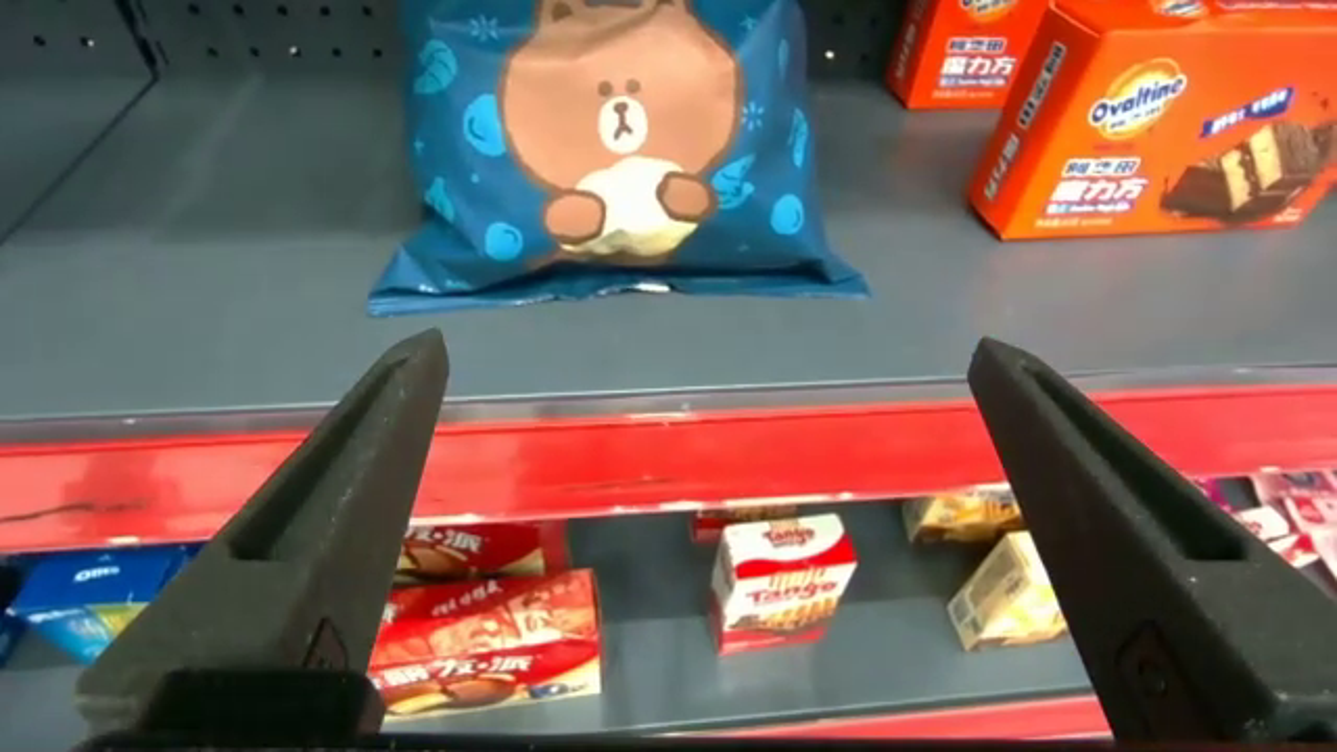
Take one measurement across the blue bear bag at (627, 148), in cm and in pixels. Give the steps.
True span ≈ 16.0 cm
Endpoints: (412, 157), (813, 141)
Apparent span = √((813 - 412)² + (157 - 141)²) = 401 px
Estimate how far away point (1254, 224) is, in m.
0.35
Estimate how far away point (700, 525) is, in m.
0.64
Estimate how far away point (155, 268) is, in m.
0.30
